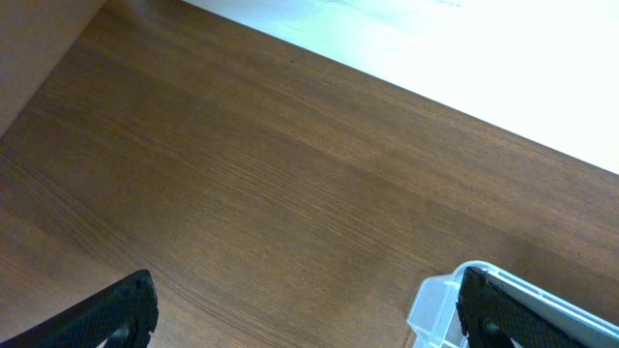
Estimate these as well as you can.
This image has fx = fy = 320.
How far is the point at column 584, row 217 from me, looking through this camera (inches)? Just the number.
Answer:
17.2
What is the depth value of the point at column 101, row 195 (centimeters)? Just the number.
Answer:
45.1
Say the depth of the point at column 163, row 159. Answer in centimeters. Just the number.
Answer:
46.4
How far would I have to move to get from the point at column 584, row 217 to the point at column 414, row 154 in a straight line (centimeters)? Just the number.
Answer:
25.0
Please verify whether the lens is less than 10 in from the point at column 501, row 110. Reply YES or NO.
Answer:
NO
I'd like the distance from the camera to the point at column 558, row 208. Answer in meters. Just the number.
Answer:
0.439
